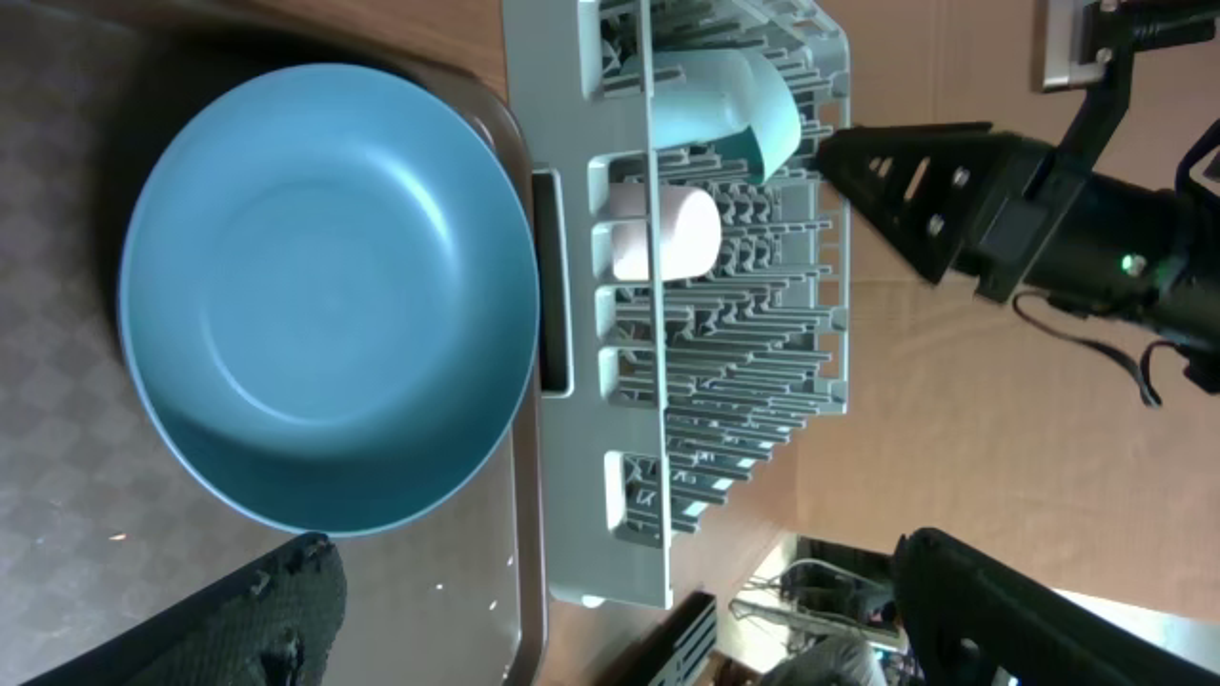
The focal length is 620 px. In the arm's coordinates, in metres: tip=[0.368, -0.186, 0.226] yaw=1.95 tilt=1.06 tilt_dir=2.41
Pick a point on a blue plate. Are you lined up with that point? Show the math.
Blue plate: pixel (328, 282)
Where the gripper would land if lowered vertically: (61, 412)
Offset right in the picture ≈ 0.103 m
Offset up in the picture ≈ 0.050 m
Picture right, in the arm's axes = (cos(yaw), sin(yaw)) = (cos(1.95), sin(1.95)) = (-0.370, 0.929)
Picture up, in the arm's axes = (-sin(yaw), cos(yaw)) = (-0.929, -0.370)
Move = offset right · picture right + offset up · picture up = 0.103 · (-0.370, 0.929) + 0.050 · (-0.929, -0.370) = (-0.085, 0.077) m
Goal = tip + move = (0.368, -0.186) + (-0.085, 0.077) = (0.283, -0.109) m
Length of the move = √((-0.085)² + 0.077²) = 0.115 m
Lined up (within 0.02 m)? 0.115 ≥ 0.02, so no
